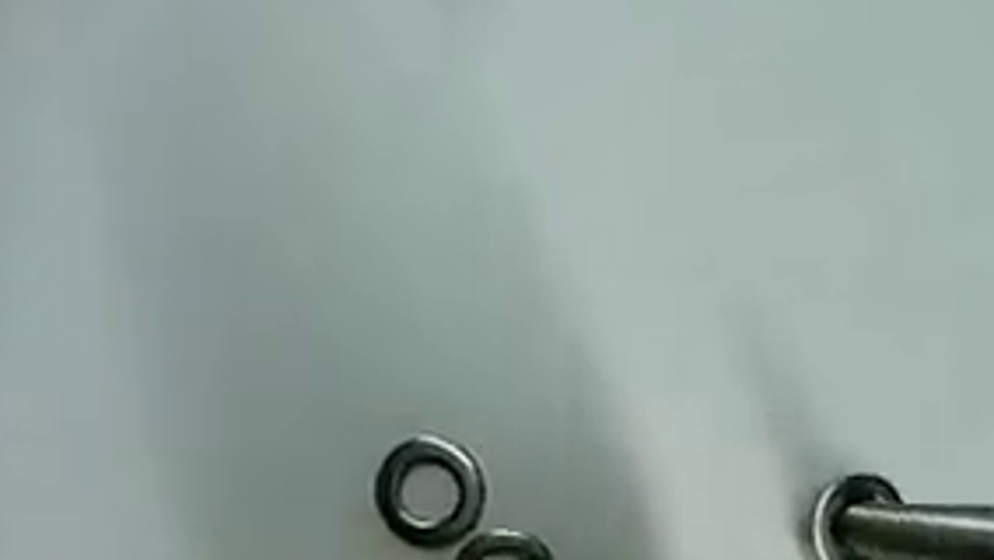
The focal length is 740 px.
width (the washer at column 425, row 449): 2.0 centimetres
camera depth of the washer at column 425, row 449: 13.0 centimetres
